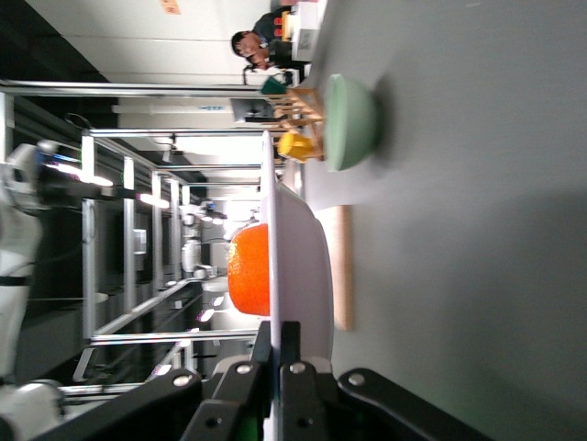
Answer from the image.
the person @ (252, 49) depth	328.4 centimetres
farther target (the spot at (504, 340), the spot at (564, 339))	the spot at (504, 340)
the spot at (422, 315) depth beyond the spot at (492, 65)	11.3 centimetres
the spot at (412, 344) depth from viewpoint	37.3 centimetres
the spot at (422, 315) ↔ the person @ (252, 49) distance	343.3 centimetres
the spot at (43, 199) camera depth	70.1 centimetres
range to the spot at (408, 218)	38.1 centimetres
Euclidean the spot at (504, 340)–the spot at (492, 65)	17.9 centimetres
